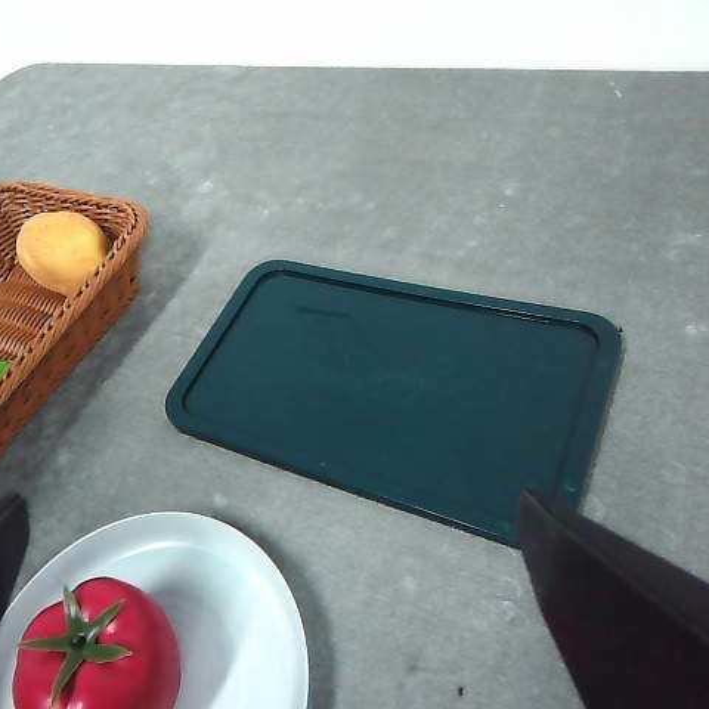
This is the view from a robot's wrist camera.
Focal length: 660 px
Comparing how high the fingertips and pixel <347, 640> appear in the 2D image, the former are higher.
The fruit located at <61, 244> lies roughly 42.9 centimeters from the fingertips.
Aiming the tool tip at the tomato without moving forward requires 7.8 centimeters left and 16.6 centimeters down.
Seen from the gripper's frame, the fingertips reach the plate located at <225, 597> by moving 2.6 centimeters left, 18.7 centimeters down and 18.9 centimeters forward.
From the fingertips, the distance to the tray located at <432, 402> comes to 31.0 centimeters.
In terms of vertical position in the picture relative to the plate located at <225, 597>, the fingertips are further up.
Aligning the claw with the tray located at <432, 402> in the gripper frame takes 10.0 centimeters right and 10.8 centimeters down.
